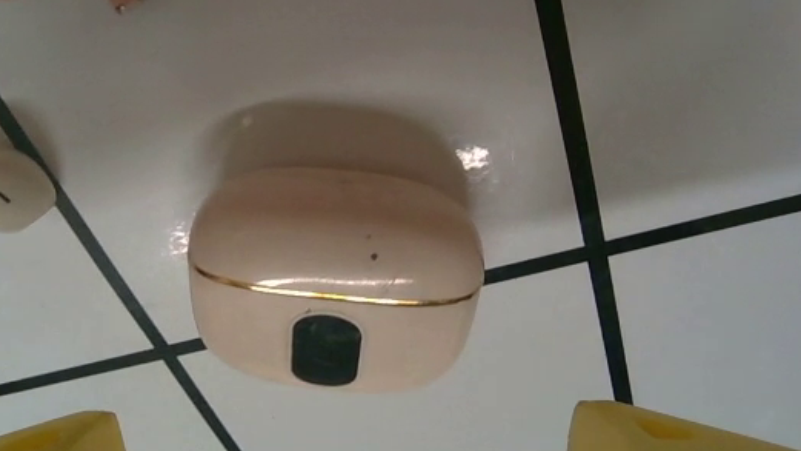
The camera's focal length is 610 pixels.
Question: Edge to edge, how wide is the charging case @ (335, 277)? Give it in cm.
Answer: 5.1 centimeters

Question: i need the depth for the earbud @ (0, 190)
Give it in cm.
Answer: 11.2 centimeters

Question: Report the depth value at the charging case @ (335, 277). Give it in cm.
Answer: 10.2 centimeters

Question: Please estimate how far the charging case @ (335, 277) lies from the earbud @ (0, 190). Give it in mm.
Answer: 65 millimeters

